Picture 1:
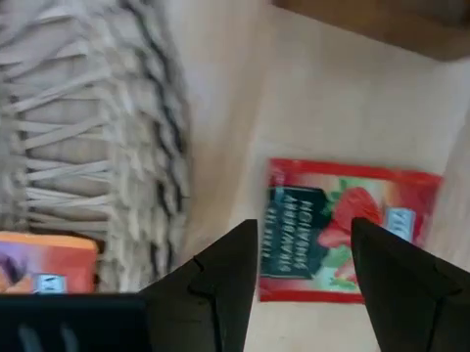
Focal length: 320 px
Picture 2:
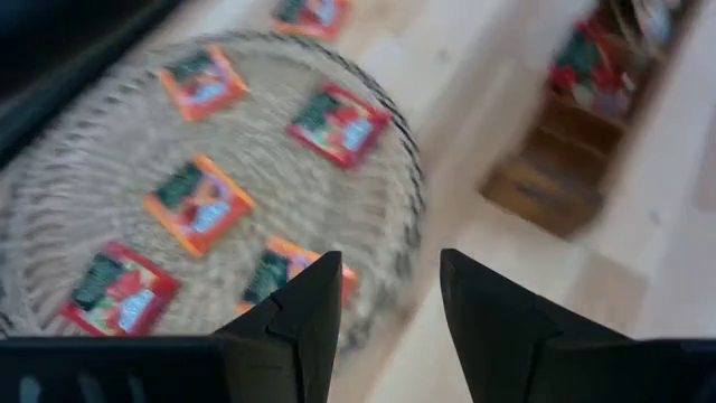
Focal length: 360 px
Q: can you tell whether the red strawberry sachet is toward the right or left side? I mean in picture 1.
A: right
